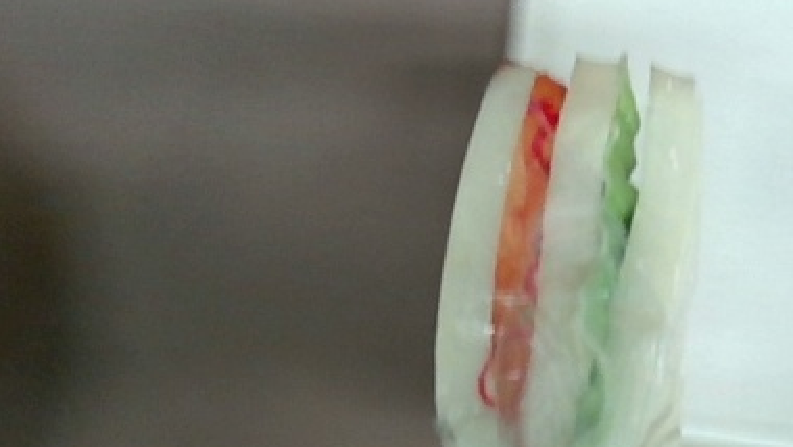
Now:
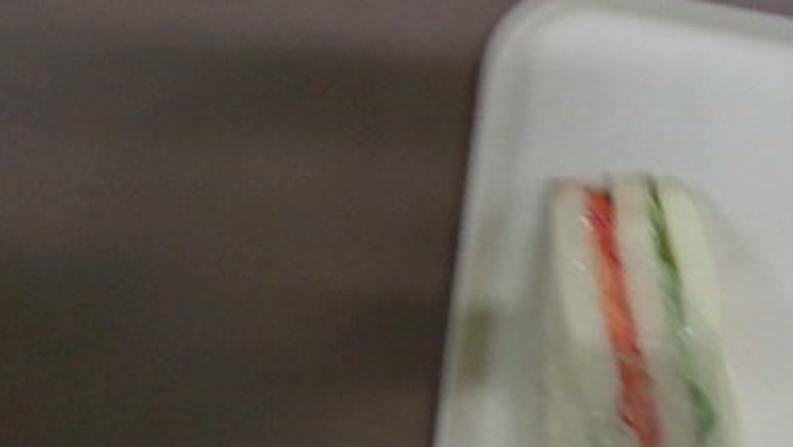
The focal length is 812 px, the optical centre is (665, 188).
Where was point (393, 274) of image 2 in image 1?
[450, 56]
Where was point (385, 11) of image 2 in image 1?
out of view
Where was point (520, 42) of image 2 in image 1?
out of view
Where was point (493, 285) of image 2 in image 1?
[542, 66]
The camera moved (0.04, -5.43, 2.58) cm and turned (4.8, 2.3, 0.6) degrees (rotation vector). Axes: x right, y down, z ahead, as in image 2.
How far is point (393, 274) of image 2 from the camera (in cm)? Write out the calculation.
Match in image 1: (450, 56)
Lens distortion: small
Without the rotation = (450, 56) rotated by (-4.8, -2.3, -0.6) degrees = (416, 126)
Shift in y = 126 − 274 = -148 px
Pixels from centre = 126 − 188 = -62 px
Depth = (focal length × move down − pixels from centre × move ahead) / shift = (812 × (-5.43) − (-62) × 2.58) / (-148) = (-4409.16 − (-159.96)) / (-148) = -4249.2 / (-148) = 28.7 cm
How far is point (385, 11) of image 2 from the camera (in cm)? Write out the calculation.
Match in image 1: out of view, so can't triangulate
Estimated depth ≈ 26.9 cm
